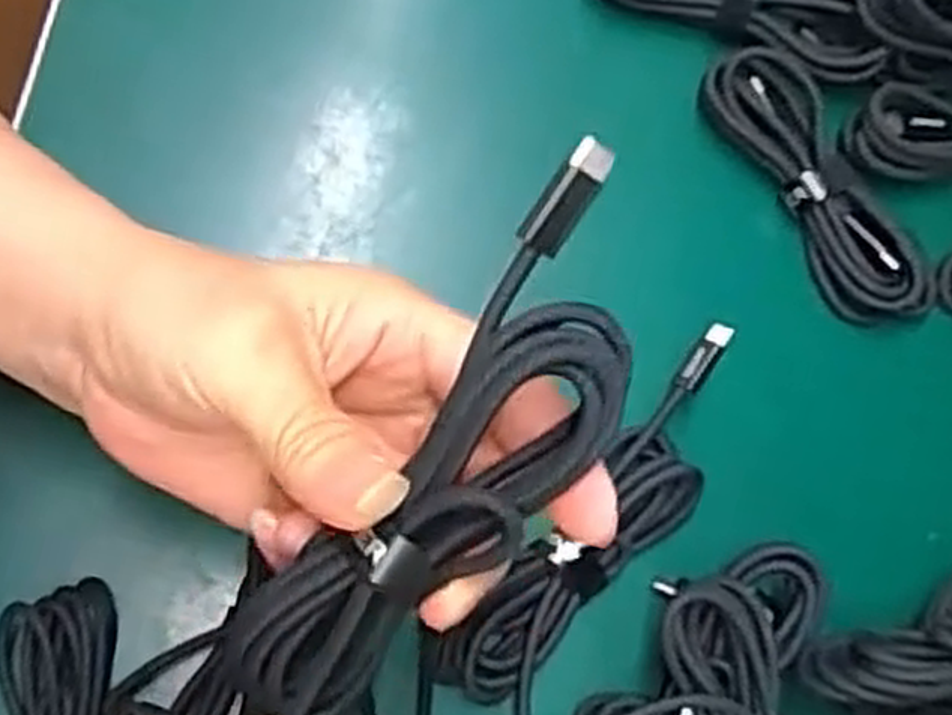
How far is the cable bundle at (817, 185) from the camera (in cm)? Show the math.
Edge pixels: (732, 52), (908, 320)
Physical size: about 11.6 cm
Apparent size = sqrt((908 - 732)^2 + (320 - 52)^2) = 321 px
Focal length: about 1180 px
Distance from the camera = focal length * physical size / apparent size = 1180 * 11.6 / 321 = 42.6 cm
